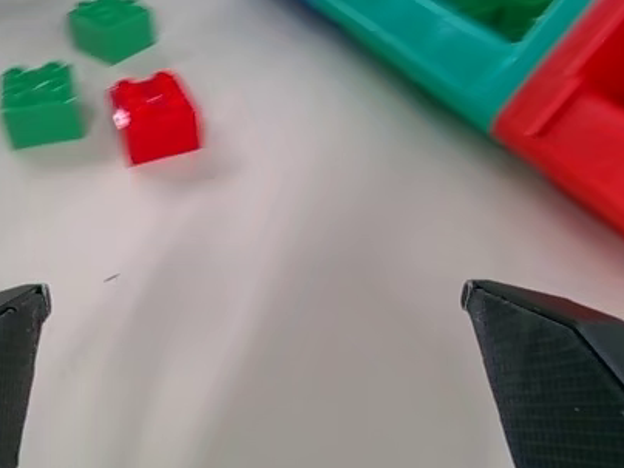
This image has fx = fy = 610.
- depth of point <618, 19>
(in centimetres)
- roughly 20.6 centimetres
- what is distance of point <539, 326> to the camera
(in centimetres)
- roughly 8.7 centimetres
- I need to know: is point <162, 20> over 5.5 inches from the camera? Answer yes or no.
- yes
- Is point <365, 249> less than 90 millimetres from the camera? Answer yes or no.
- no
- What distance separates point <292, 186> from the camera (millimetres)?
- roughly 239 millimetres
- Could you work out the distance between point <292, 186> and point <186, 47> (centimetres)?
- roughly 12.1 centimetres
